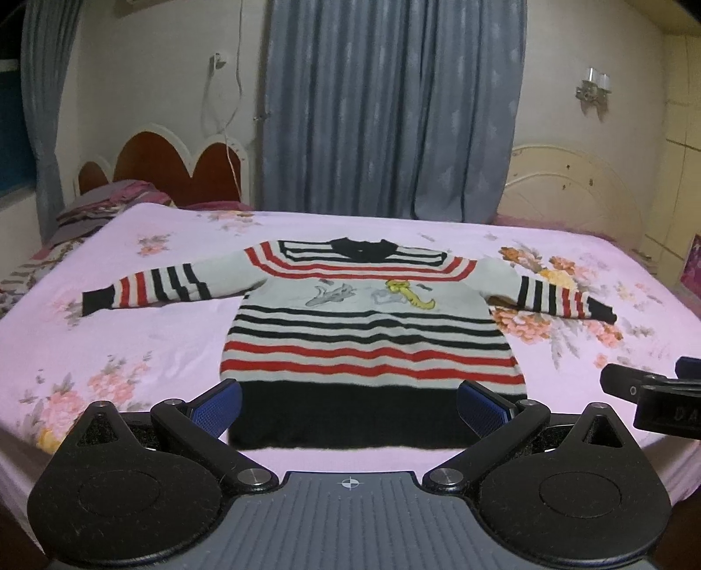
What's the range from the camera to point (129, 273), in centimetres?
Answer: 59.5
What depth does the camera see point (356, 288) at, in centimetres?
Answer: 61.2
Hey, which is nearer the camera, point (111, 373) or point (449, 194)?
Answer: point (111, 373)
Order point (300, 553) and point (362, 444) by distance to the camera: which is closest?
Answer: point (300, 553)
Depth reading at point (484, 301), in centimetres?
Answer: 59.9
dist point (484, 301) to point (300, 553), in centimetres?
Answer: 61.8
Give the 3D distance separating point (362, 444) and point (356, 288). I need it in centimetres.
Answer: 33.2
